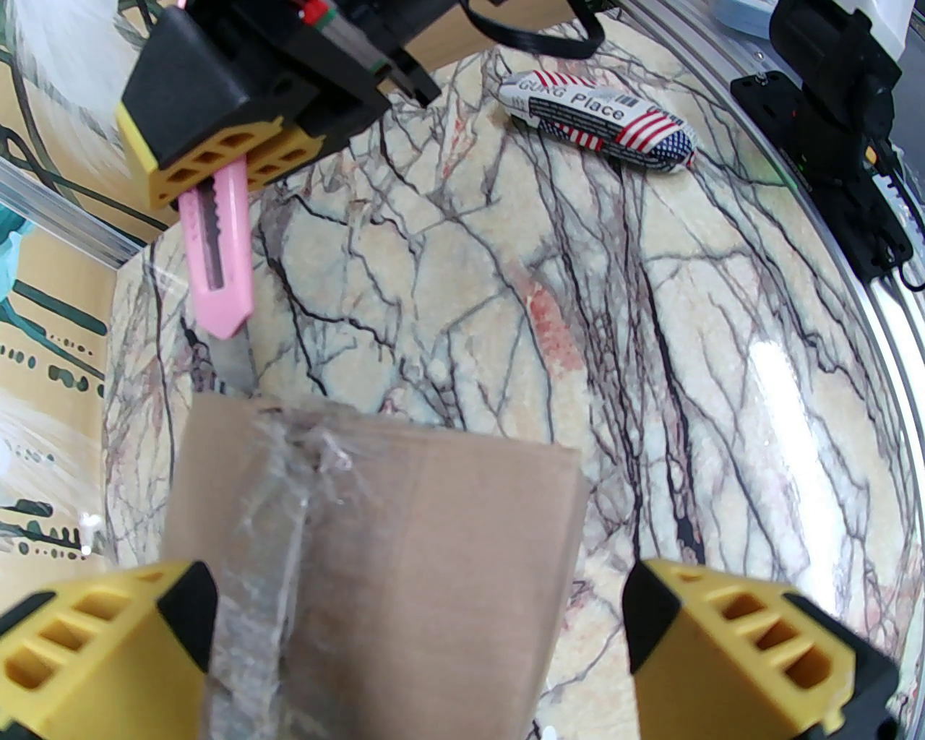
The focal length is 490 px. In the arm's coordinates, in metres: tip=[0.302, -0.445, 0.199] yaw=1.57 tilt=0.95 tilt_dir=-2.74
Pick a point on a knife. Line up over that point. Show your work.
Knife: pixel (218, 274)
Spot straight below the gripper: (556, 543)
Offset right in the image ≈ -0.067 m
Offset up in the image ≈ 0.090 m
Image right, in the arm's axes = (cos(yaw), sin(yaw)) = (cos(1.57), sin(1.57)) = (0.001, 1.000)
Image up, in the arm's axes = (-sin(yaw), cos(yaw)) = (-1.000, 0.001)
Move = offset right × image right + offset up × image up = -0.067 × (0.001, 1.000) + 0.090 × (-1.000, 0.001) = (-0.090, -0.067) m
Target = tip + move = (0.302, -0.445) + (-0.090, -0.067) = (0.212, -0.512) m
Distance to move = √((-0.090)² + (-0.067)²) = 0.112 m
Already lined up (within 0.02 m)? 0.112 ≥ 0.02, so no
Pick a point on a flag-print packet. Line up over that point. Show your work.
Flag-print packet: pixel (608, 118)
Spot straight below the gripper: (556, 543)
Offset right in the image ≈ 0.081 m
Offset up in the image ≈ 0.261 m
Image right, in the arm's axes = (cos(yaw), sin(yaw)) = (cos(1.57), sin(1.57)) = (0.001, 1.000)
Image up, in the arm's axes = (-sin(yaw), cos(yaw)) = (-1.000, 0.001)
Move = offset right × image right + offset up × image up = 0.081 × (0.001, 1.000) + 0.261 × (-1.000, 0.001) = (-0.261, 0.081) m
Target = tip + move = (0.302, -0.445) + (-0.261, 0.081) = (0.041, -0.364) m
Distance to move = √((-0.261)² + 0.081²) = 0.273 m
Already lined up (within 0.02 m)? 0.273 ≥ 0.02, so no
